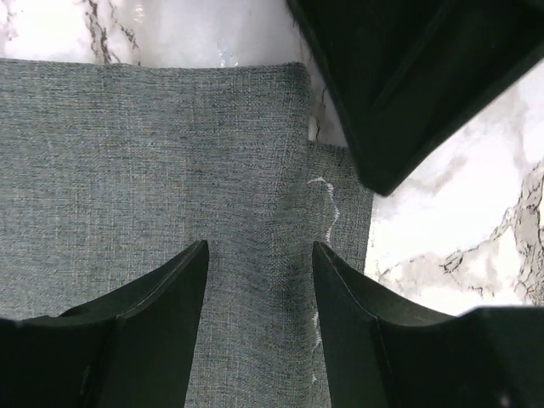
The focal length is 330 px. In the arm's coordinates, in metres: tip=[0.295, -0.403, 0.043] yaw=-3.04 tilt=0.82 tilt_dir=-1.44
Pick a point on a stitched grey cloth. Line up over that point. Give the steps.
Stitched grey cloth: at (129, 163)
Spot straight below the gripper: (260, 248)
Error right in the image ≈ -0.065 m
Error up in the image ≈ 0.040 m
Image right, in the arm's axes = (cos(yaw), sin(yaw)) = (cos(-3.04), sin(-3.04)) = (-0.995, -0.101)
Image up, in the arm's axes = (-sin(yaw), cos(yaw)) = (0.101, -0.995)
Move = error right × image right + error up × image up = -0.065 × (-0.995, -0.101) + 0.040 × (0.101, -0.995) = (0.069, -0.033) m
Target = tip + move = (0.295, -0.403) + (0.069, -0.033) = (0.364, -0.436) m
Distance to move = √(0.069² + (-0.033)²) = 0.076 m
Lined up before moving (within 0.02 m)? 0.076 ≥ 0.02, so no
